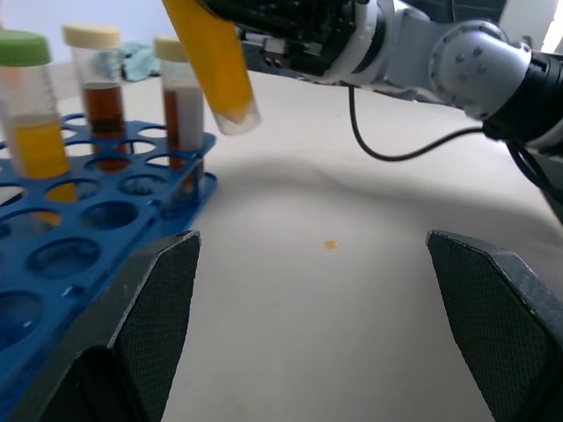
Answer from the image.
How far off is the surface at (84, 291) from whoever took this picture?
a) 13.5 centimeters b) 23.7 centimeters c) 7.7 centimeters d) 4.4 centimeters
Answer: a)
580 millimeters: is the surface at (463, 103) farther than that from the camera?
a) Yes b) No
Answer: b)
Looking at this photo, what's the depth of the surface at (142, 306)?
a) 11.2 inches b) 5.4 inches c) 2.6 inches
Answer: c)
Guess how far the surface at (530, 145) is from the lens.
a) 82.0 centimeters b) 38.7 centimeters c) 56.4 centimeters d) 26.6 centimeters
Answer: d)
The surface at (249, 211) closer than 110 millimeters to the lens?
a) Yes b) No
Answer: b)
